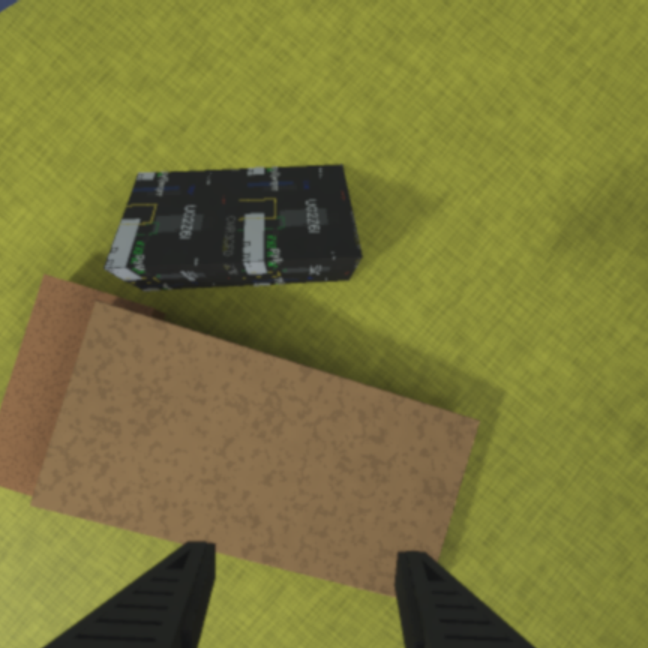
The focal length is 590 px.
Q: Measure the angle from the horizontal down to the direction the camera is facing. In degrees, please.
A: 84
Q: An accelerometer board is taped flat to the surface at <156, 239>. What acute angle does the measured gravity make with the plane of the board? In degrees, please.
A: 44
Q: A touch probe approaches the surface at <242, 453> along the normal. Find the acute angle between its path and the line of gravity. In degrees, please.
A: 9
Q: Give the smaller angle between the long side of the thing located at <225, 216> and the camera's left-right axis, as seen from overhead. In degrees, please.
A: 3
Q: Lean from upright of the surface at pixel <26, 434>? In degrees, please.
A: 90
